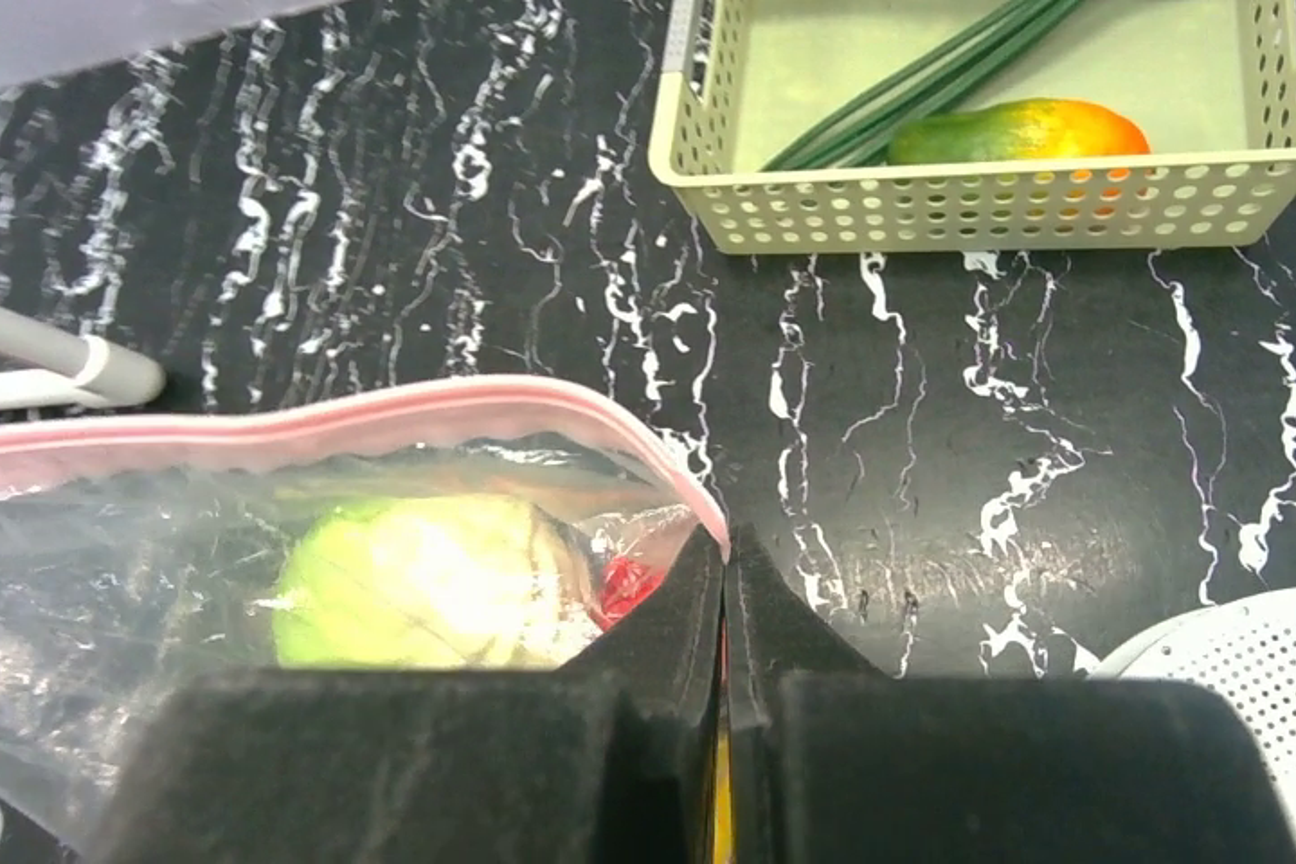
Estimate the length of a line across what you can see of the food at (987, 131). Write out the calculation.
Real size ~ 10.6 cm
Opposite edges: (897, 135), (1135, 125)
Apparent size = sqrt((1135 - 897)**2 + (135 - 125)**2) = 238 px
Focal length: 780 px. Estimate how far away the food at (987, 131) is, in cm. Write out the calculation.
Distance from the camera = focal length * real size / apparent size = 780 * 10.6 / 238 = 34.7 cm
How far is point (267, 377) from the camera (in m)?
0.494
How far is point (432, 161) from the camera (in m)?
0.513
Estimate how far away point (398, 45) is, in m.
0.553
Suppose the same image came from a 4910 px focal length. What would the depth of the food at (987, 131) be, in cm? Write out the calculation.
Distance from the camera = focal length * real size / apparent size = 4910 * 10.6 / 238 = 218.7 cm
